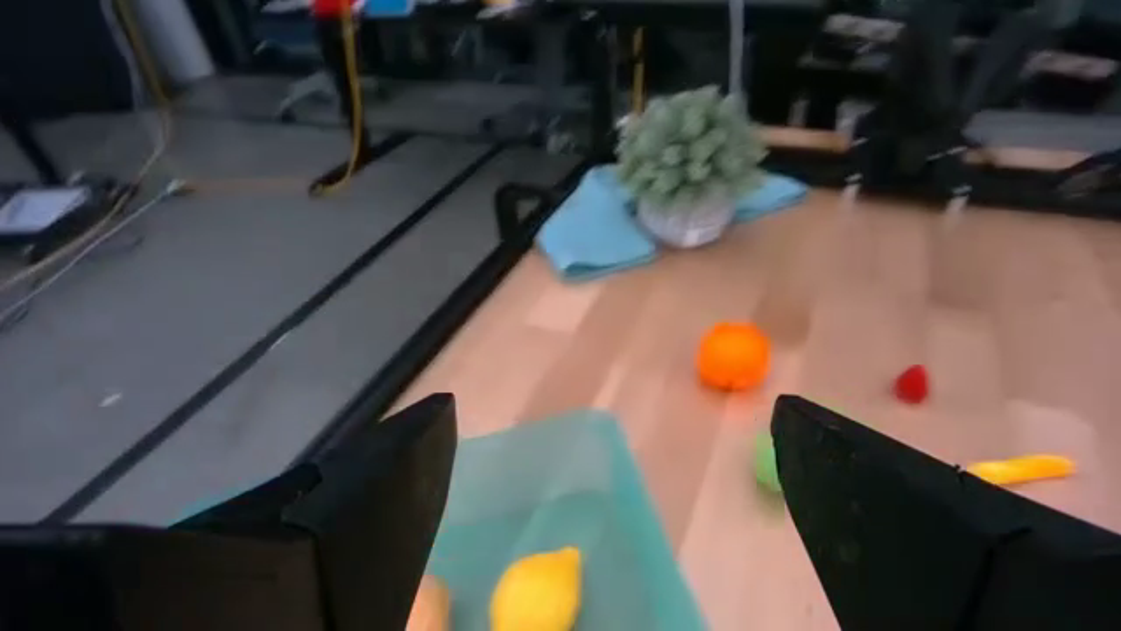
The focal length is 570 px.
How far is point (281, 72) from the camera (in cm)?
398.1
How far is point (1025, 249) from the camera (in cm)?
54.2
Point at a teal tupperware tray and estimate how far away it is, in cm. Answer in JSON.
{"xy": [547, 479], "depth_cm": 36.6}
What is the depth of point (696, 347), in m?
0.47
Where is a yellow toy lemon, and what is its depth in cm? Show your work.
Location: (535, 602)
Opposite edges: (496, 588), (578, 588)
Apparent size = 578 − 496 = 82 px
Physical size ≈ 4.1 cm
Distance = focal length × physical size / apparent size = 570 × 4.1 / 82 = 28.5 cm
